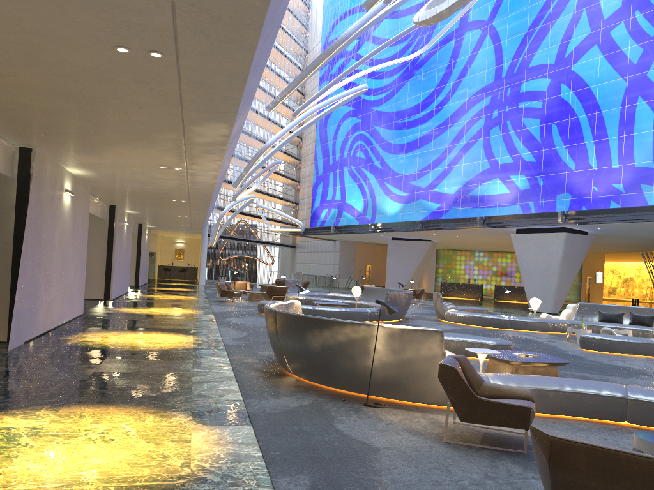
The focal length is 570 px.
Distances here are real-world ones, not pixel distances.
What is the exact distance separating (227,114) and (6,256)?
5.51 m

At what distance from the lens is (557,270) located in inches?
1072

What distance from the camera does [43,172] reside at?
34.5ft

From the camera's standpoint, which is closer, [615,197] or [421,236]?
[615,197]

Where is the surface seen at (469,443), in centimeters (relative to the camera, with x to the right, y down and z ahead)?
(139, 175, 554)

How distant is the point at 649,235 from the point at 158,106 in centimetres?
2659

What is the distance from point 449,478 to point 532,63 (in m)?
28.7

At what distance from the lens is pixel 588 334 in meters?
13.6

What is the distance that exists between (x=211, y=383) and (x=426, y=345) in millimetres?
2963

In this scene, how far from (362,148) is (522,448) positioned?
38106mm

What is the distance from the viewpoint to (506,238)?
115ft

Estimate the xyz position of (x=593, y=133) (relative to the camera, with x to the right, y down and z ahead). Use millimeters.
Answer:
(12086, -5942, 25718)

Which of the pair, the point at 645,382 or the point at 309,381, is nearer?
the point at 309,381

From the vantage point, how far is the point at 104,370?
804cm

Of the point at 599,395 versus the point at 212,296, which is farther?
the point at 212,296

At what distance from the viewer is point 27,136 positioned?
29.7ft

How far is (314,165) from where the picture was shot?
159 ft

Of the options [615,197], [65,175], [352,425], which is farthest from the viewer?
[615,197]

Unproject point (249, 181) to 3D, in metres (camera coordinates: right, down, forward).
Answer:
(-4.91, -5.24, 35.79)

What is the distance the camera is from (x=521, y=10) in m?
29.7

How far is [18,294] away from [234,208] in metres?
44.6

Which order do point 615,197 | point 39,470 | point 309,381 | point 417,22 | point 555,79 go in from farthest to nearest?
1. point 555,79
2. point 615,197
3. point 417,22
4. point 309,381
5. point 39,470

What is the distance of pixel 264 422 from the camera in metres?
5.86
